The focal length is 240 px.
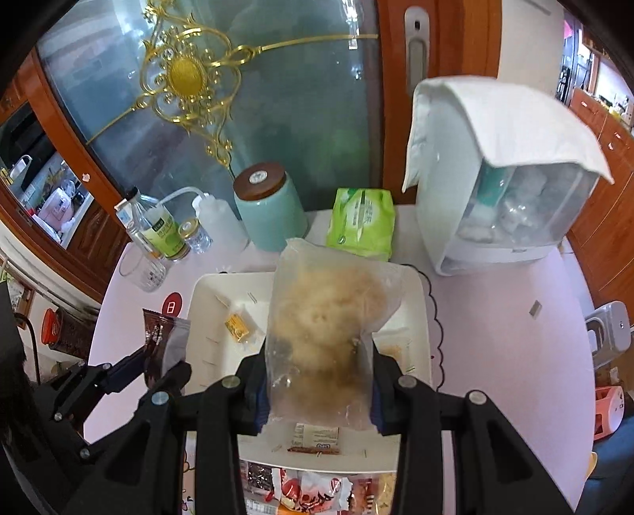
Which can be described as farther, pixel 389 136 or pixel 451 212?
pixel 389 136

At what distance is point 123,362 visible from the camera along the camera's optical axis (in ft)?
0.423

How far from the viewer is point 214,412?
61 millimetres

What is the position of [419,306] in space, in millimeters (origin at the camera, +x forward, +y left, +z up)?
(272, -122, -41)

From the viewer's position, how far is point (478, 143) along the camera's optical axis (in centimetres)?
14.9

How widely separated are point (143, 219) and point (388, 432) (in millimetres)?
503

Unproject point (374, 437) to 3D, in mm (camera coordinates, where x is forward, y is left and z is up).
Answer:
(261, -75, -219)

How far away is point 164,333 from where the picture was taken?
0.143 meters

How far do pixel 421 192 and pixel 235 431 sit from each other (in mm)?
396

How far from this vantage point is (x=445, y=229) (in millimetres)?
276

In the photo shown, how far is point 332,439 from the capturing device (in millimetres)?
261

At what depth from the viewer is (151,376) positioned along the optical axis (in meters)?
0.137

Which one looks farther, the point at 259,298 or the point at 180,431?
the point at 259,298

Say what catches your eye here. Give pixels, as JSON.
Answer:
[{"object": "door glass", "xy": [277, 91]}]

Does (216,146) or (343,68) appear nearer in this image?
(343,68)

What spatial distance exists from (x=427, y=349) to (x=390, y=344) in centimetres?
7.0

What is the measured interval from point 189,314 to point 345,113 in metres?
0.399

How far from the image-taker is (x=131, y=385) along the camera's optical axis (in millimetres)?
342
